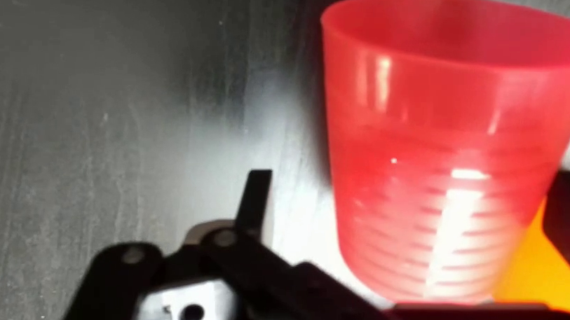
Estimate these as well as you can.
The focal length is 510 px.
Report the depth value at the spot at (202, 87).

Measured from the camera, the spot at (202, 87) is 0.183 metres away.

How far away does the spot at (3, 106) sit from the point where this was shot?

The depth of the spot at (3, 106) is 0.180 metres.

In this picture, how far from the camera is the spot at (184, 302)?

Seen from the camera, the spot at (184, 302) lies at a depth of 0.115 metres.

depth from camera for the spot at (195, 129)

From where the picture was taken, the spot at (195, 129) is about 0.189 metres away.

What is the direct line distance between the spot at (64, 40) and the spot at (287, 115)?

The distance from the spot at (64, 40) to the spot at (287, 115) is 0.079 metres.

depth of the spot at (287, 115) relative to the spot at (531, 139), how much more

Taking the spot at (531, 139) as the reference, the spot at (287, 115) is farther away by 0.067 metres.

